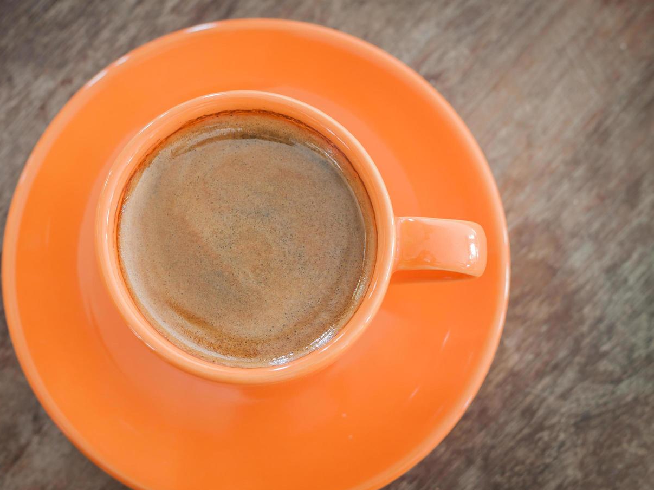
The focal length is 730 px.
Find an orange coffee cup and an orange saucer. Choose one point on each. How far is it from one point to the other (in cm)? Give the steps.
Orange coffee cup: at (391, 237), depth ≈ 18.4 cm
Orange saucer: at (280, 418), depth ≈ 21.5 cm
Offset across the image ≈ 5.9 cm
Depth offset = 21.5 − 18.4 = 3.1 cm
Distance = √(offset across the image² + depth offset²) = √(5.9² + 3.1²) = 6.7 cm
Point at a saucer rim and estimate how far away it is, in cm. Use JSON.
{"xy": [40, 384], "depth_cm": 20.8}
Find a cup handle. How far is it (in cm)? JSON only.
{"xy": [440, 246], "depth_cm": 18.5}
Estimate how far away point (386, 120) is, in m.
0.216
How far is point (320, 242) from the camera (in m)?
0.208
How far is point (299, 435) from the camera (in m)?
0.216
